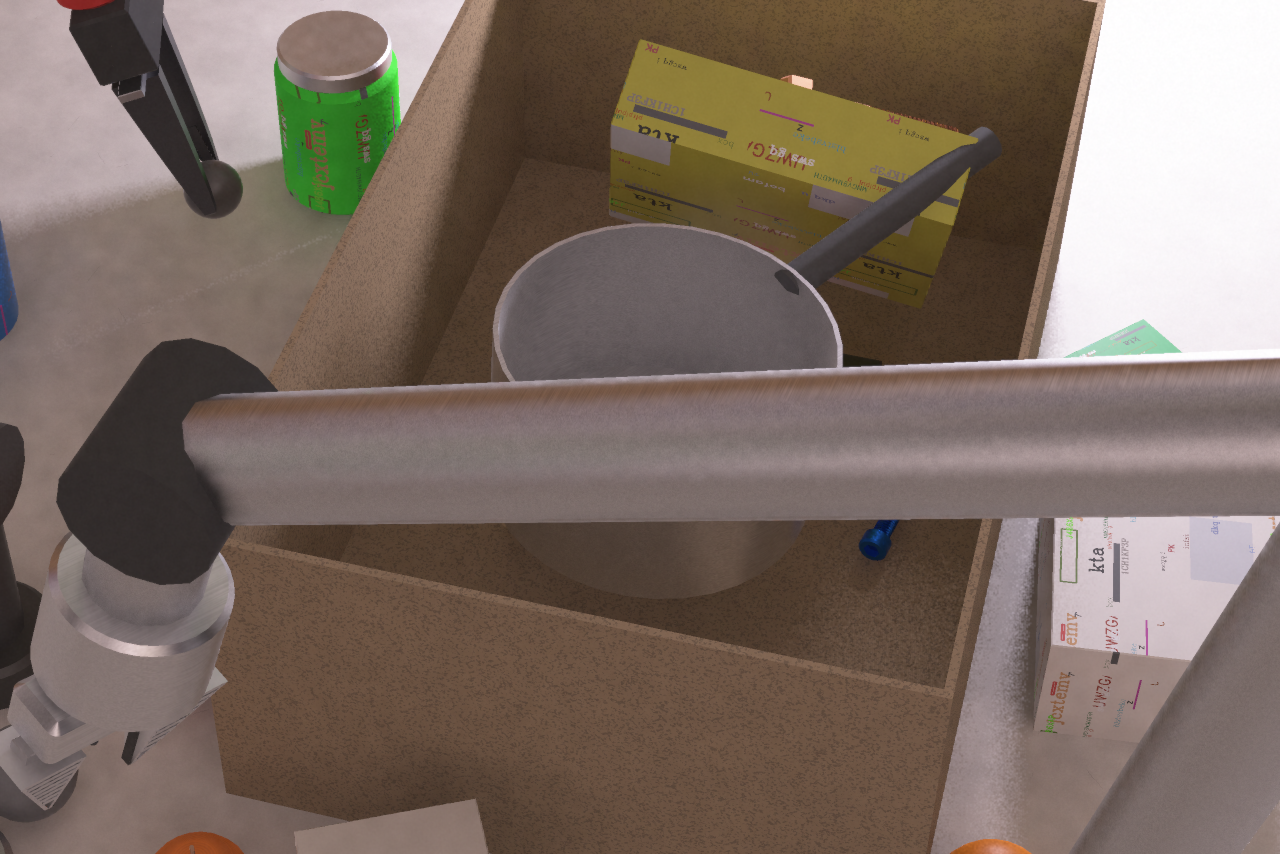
dist the box @ (774, 165) to the jar @ (335, 107)?
Options: 0.20 m | 0.36 m
0.36 m
is the spot at pixel (1157, 774) behind the box @ (774, 165) depth-wise
Options: Yes | No
No
Is the spot at pixel (235, 50) at a shallower depth than the spot at pixel (452, 222)?
Options: No | Yes
No
Need depth of the jar @ (335, 107) from the camera.
Options: 2.95 m | 1.75 m
1.75 m
In this picture, how far from the camera is the spot at pixel (503, 170)?
Options: 1.25 m | 2.63 m | 1.81 m | 3.80 m
1.81 m
